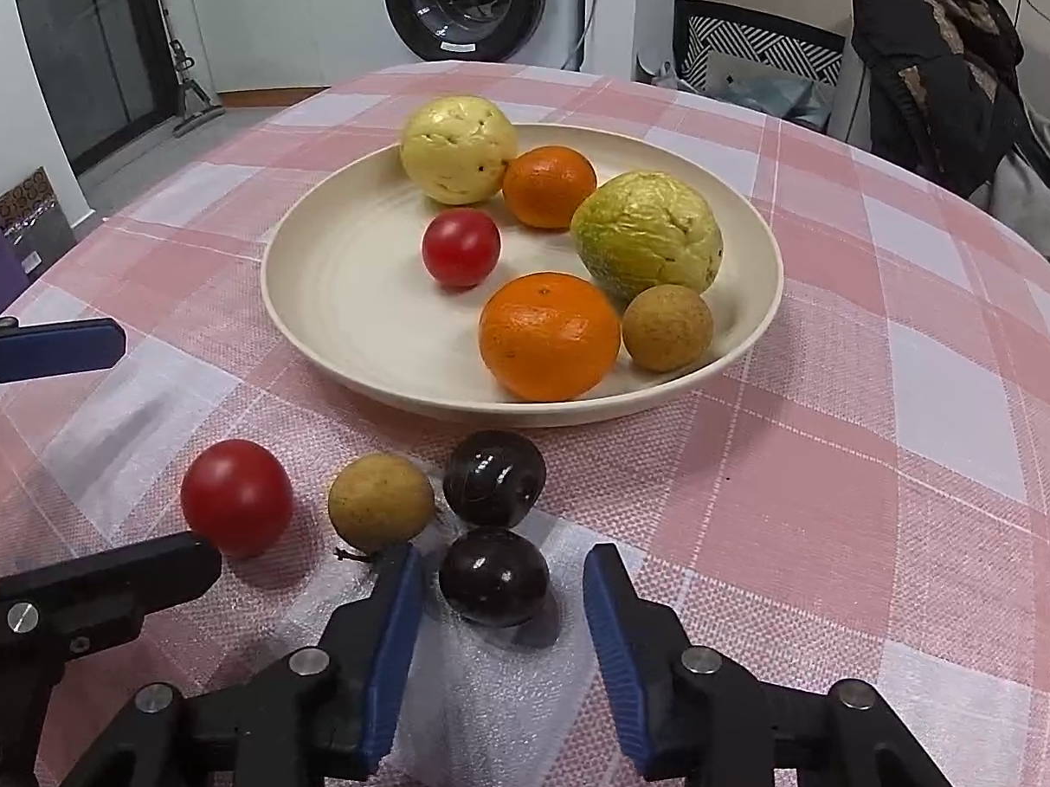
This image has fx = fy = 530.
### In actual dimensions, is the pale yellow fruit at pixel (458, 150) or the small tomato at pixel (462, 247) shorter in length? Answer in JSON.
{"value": "small tomato"}

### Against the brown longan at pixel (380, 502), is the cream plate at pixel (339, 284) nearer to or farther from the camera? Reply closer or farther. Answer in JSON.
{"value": "farther"}

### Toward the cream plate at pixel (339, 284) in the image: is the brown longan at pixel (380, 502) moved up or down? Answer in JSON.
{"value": "up"}

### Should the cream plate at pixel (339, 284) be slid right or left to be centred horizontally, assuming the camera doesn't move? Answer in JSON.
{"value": "right"}

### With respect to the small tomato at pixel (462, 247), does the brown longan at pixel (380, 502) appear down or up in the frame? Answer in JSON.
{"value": "down"}

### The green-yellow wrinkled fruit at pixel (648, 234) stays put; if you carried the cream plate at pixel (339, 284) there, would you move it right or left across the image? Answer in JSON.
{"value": "right"}

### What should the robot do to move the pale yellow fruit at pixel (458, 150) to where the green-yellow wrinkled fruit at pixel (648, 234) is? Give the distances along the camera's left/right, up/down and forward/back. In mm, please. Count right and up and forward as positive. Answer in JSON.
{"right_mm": 64, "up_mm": -57, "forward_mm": -49}

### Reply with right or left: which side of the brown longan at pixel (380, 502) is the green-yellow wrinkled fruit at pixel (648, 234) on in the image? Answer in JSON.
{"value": "right"}

